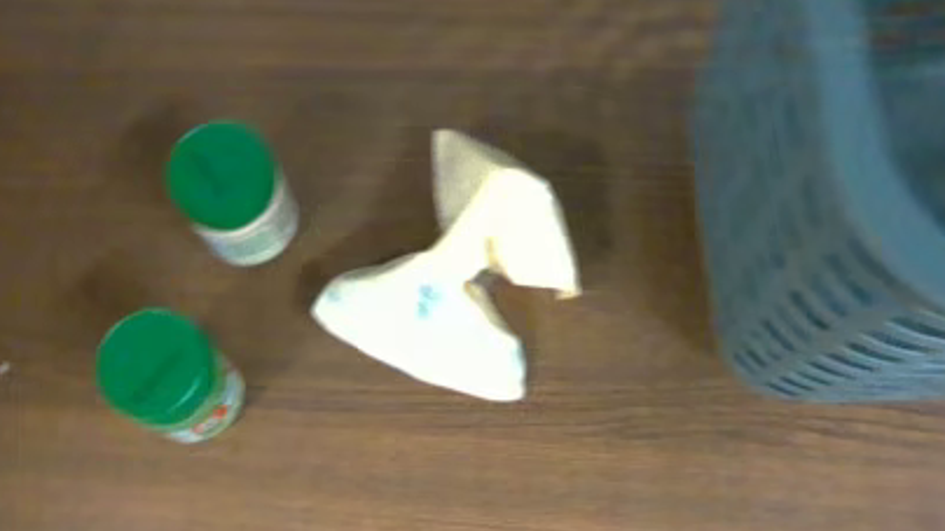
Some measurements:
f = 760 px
If you swept your gaze across the photo from one side edge to the other, which edge, left or right, should you start from to reach the green labelled bottle seen at (169, 380) as early as possible?
[A] left [B] right
Answer:
A
Would the basket seen at (918, 120) sit on the right once the photo is rotated through 180 degrees?
[A] yes [B] no
Answer:
B
